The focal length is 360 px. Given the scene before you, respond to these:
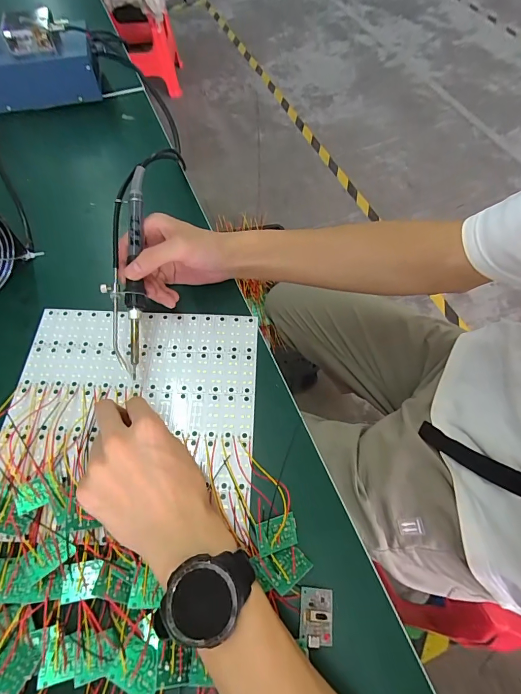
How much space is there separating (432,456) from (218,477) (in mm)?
263

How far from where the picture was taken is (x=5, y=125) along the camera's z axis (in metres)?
0.565

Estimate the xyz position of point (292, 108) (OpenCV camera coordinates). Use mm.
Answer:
(173, -1296, 1963)

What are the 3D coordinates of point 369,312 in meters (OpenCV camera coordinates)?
(0.174, -0.055, 0.578)

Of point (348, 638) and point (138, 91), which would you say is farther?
point (138, 91)

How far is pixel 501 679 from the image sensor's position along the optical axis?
0.823 meters

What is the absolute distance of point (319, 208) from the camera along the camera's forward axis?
158.6 centimetres

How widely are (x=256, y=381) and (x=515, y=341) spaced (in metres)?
0.373

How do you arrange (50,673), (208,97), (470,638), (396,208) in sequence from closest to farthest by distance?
1. (50,673)
2. (470,638)
3. (396,208)
4. (208,97)

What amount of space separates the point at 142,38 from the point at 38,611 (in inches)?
91.85

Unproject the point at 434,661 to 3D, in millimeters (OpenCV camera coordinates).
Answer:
(413, 750, 860)

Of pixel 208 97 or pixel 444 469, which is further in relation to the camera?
pixel 208 97

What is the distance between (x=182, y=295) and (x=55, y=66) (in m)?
0.425

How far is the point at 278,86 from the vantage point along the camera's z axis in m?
2.072

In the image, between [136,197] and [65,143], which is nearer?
[136,197]

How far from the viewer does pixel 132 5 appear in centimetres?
156.9

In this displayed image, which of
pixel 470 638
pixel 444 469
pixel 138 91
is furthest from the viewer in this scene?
pixel 138 91

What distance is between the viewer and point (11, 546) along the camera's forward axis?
0.976 feet

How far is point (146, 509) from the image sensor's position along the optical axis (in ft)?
0.843

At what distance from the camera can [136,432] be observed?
0.264 m

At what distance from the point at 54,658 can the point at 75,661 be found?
0.049ft

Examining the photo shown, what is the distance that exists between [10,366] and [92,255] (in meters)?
0.165

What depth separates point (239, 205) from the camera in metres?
1.647
